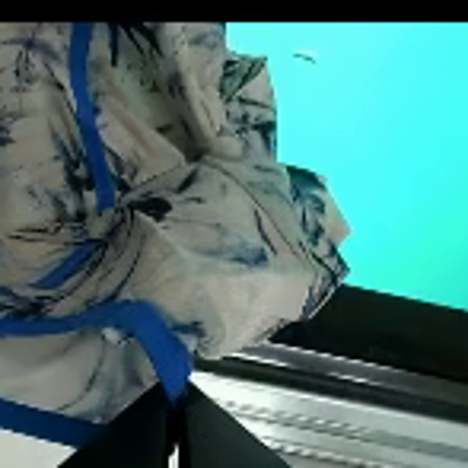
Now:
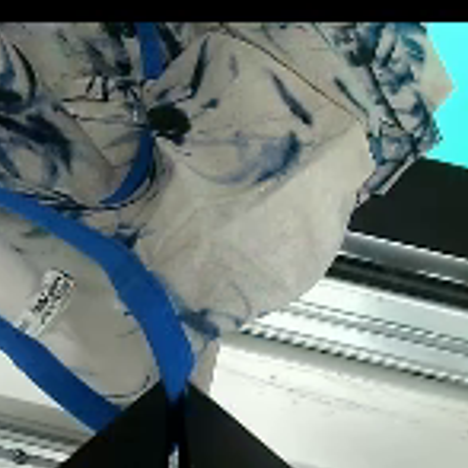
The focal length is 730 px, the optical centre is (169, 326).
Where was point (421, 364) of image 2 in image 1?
[340, 453]
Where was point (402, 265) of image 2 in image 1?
[318, 371]
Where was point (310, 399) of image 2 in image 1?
out of view
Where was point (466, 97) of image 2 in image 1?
[359, 236]
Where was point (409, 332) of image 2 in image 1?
[327, 426]
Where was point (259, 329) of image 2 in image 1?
hidden
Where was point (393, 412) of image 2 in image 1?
out of view
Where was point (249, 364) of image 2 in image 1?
hidden
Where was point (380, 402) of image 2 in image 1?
out of view
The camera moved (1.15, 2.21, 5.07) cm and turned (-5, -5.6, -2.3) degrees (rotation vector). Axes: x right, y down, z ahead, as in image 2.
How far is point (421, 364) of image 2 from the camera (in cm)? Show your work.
In image 1: (340, 453)
Lens distortion: small
Without the rotation = (340, 453) rotated by (5, 5.6, 2.3) degrees = (411, 399)
Disparity in y = 399 − 364 = 35 px
Pixels from centre = 399 − 326 = 73 px
Depth = (focal length × move down − pixels from centre × move ahead) ÷ disparity = (730 × 2.21 − 73 × 5.07) ÷ 35 = (1613.3 − 370.11) ÷ 35 = 1243.19 ÷ 35 = 35.5 cm
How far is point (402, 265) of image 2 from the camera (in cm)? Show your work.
In image 1: (318, 371)
Lens distortion: small
Without the rotation = (318, 371) rotated by (5, 5.6, 2.3) degrees = (393, 315)
Disparity in y = 315 − 265 = 50 px
Pixels from centre = 315 − 326 = -11 px
Depth = (focal length × move down − pixels from centre × move ahead) ÷ disparity = (730 × 2.21 − (-11) × 5.07) ÷ 50 = (1613.3 − (-55.77)) ÷ 50 = 1669.07 ÷ 50 = 33.4 cm
